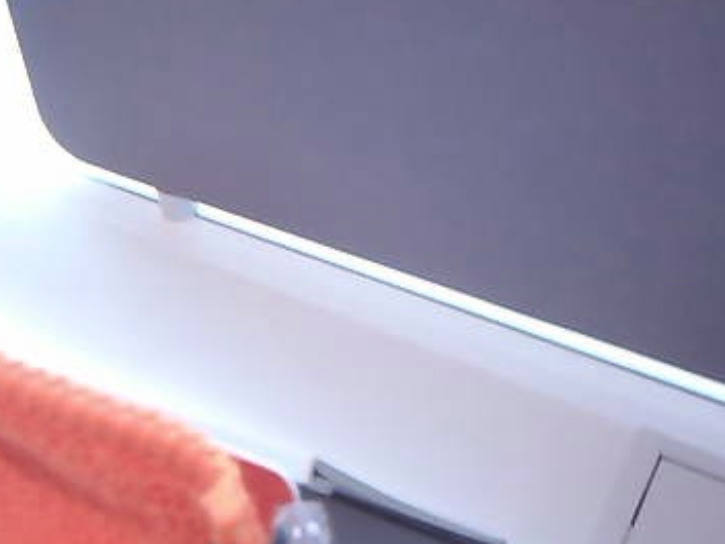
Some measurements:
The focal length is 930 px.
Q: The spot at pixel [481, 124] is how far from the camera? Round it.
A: Roughly 0.42 metres.
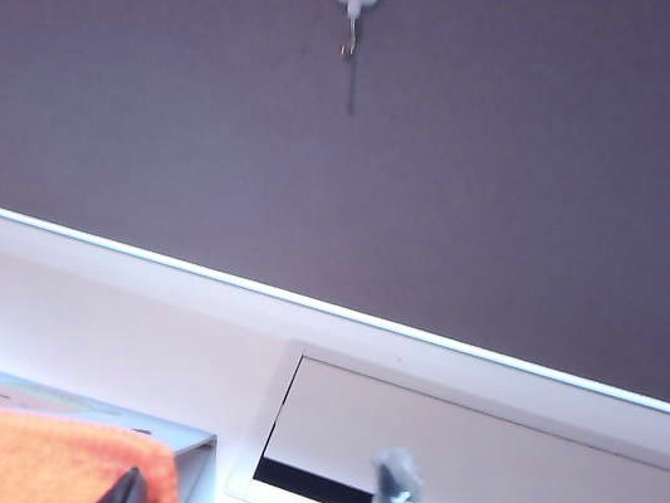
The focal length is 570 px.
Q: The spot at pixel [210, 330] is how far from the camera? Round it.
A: Roughly 0.41 metres.
